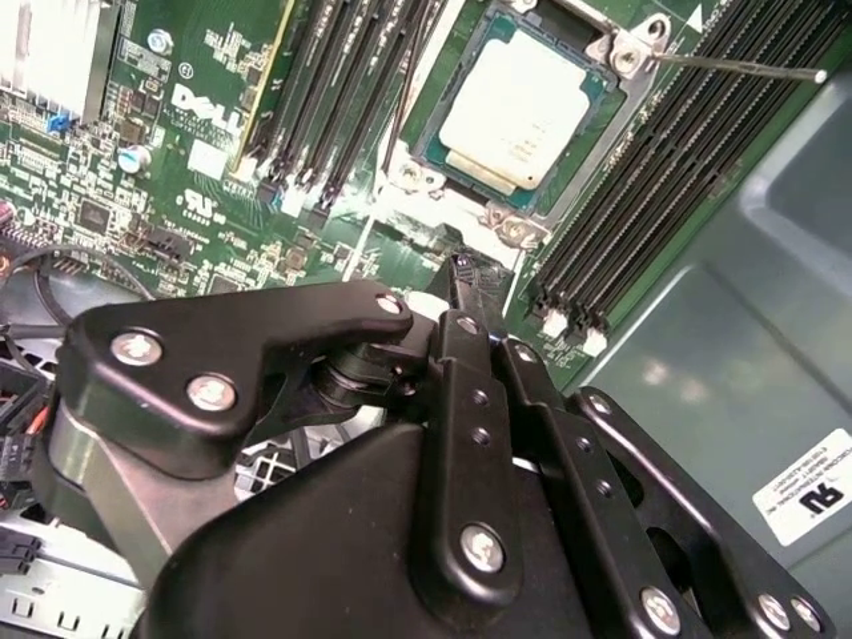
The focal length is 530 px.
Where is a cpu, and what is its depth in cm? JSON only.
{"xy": [523, 105], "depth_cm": 18.2}
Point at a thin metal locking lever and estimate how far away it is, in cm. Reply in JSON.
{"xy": [731, 65], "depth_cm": 13.8}
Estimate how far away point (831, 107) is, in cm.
18.2
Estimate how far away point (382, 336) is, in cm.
11.1
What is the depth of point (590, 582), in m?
0.073
